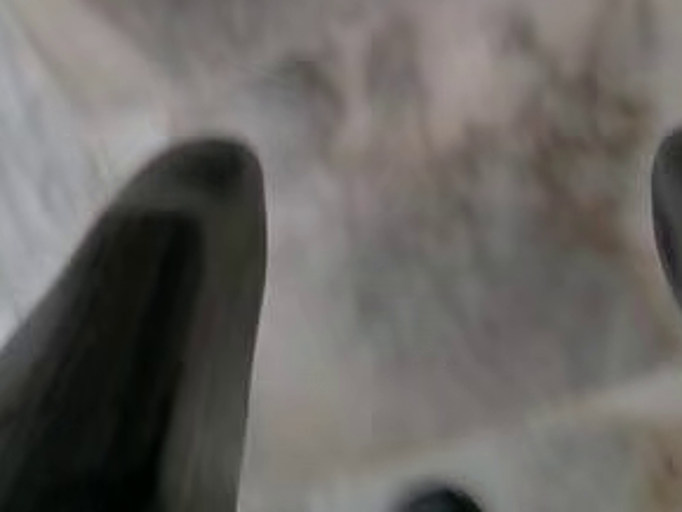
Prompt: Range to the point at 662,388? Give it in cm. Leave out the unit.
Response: 68

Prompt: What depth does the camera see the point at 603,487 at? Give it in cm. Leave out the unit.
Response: 68

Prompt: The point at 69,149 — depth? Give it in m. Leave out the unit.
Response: 0.76

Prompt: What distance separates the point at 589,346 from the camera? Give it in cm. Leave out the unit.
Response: 69

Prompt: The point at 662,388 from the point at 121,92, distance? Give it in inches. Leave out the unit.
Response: 18

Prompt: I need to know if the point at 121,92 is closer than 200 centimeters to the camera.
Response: yep

